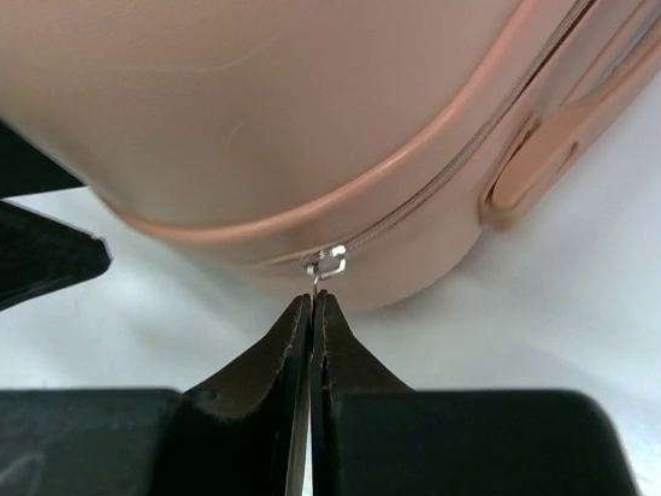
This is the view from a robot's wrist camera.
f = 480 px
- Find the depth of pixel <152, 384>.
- It's about 28.5 cm away.
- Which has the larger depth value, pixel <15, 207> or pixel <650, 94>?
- Pixel <650, 94>, I'd say.
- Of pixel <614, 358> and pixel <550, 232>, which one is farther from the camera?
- It would be pixel <550, 232>.
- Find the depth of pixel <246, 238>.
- Roughly 13.5 cm.
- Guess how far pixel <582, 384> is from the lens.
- Close to 20.2 cm.
